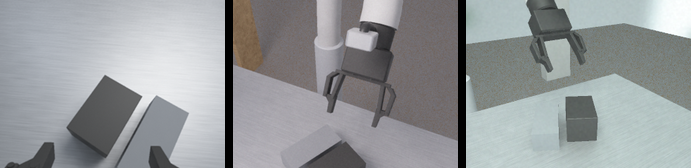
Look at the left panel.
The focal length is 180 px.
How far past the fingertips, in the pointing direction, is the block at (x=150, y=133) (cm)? About 8.9 cm along the axis.
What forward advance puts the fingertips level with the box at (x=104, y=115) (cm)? 8.7 cm more.
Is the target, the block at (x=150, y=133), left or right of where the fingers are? From what I can see, right.
